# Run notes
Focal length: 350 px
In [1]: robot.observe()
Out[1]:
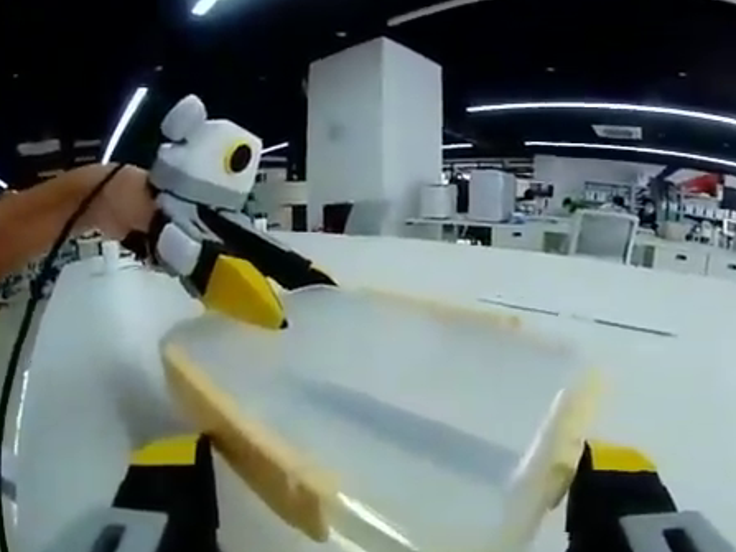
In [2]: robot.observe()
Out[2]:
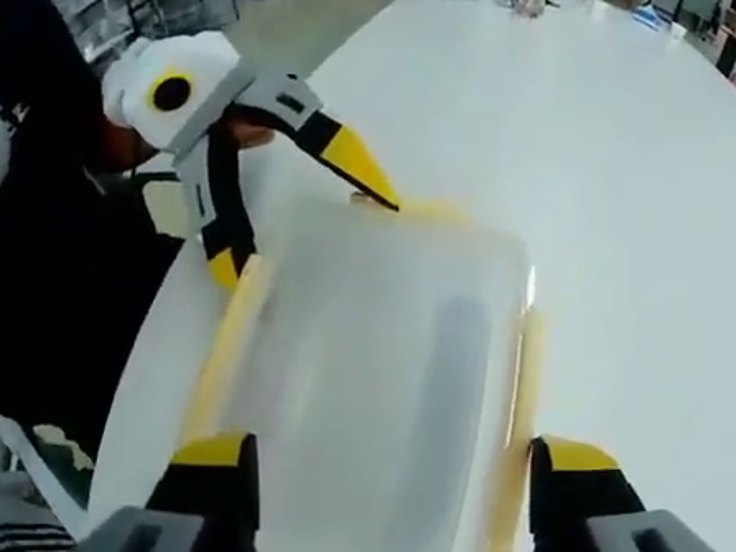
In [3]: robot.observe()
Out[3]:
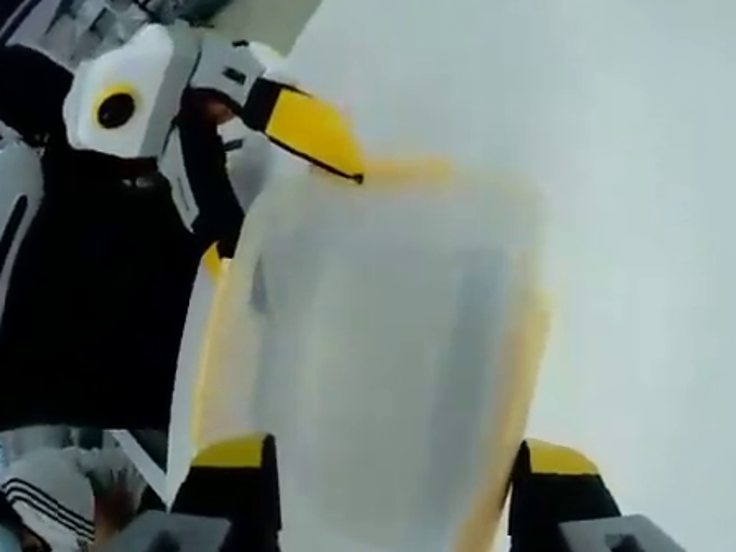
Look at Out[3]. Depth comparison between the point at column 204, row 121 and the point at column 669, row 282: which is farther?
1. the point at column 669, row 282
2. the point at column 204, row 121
2
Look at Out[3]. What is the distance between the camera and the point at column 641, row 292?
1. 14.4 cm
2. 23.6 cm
1
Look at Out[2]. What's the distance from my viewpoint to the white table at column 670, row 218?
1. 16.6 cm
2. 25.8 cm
2
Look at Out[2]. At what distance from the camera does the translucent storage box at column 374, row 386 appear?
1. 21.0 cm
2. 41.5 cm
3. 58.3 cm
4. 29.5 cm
1
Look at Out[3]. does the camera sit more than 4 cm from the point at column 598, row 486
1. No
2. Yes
2
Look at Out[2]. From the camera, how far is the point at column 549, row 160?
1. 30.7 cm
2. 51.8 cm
1
